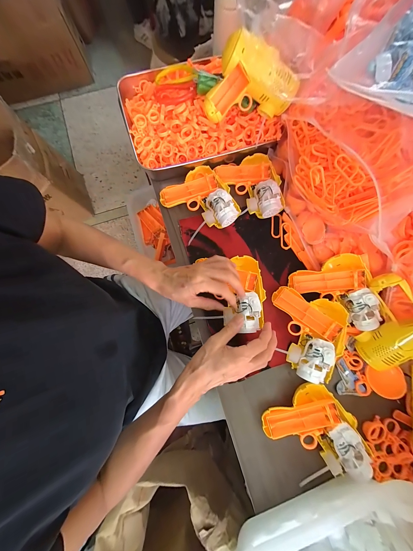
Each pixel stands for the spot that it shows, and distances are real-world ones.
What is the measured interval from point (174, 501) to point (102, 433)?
1.929ft

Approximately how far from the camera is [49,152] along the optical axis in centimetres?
92.4

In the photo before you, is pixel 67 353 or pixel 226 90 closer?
pixel 67 353

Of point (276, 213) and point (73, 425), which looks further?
point (276, 213)

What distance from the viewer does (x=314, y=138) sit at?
0.34 meters

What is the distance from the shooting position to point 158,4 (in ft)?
2.21

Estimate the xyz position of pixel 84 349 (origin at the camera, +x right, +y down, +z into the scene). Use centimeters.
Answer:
(-13.0, 7.9, 21.1)

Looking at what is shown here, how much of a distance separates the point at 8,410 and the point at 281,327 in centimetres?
34.8

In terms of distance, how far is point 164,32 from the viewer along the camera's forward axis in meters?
0.73

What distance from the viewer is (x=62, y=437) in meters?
0.18

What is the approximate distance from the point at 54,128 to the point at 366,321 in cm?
190.3

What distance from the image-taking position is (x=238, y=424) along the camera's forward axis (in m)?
0.33

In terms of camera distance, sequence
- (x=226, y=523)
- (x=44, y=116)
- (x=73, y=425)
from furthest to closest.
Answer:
1. (x=44, y=116)
2. (x=226, y=523)
3. (x=73, y=425)

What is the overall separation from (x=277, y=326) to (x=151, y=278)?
0.24m

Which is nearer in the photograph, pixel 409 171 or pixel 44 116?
pixel 409 171

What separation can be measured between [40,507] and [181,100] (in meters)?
0.56

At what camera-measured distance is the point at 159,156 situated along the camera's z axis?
0.39 meters

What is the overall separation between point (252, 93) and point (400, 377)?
54.4 cm

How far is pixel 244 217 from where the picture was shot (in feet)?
1.35

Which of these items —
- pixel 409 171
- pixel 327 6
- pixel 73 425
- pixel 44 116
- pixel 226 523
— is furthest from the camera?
pixel 44 116

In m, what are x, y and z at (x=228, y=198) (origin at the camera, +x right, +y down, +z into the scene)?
(0.042, -0.148, 0.381)

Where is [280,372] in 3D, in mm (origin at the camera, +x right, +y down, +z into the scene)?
(131, 172, 350)

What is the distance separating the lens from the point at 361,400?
34.2 cm
